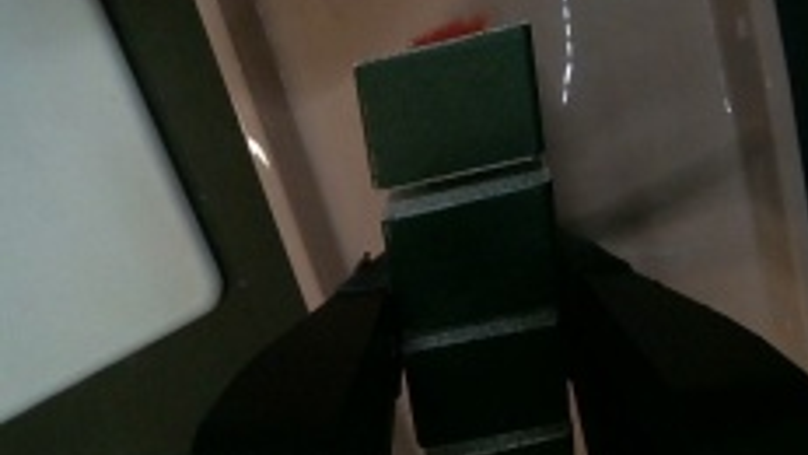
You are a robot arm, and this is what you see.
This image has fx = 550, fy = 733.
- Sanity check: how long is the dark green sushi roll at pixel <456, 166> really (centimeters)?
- Around 3.5 cm.
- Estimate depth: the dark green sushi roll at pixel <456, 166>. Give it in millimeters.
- Around 113 mm.
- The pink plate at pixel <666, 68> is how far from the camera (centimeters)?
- Around 16.7 cm.
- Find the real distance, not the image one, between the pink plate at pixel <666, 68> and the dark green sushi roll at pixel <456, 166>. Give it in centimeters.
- Around 8.7 cm.
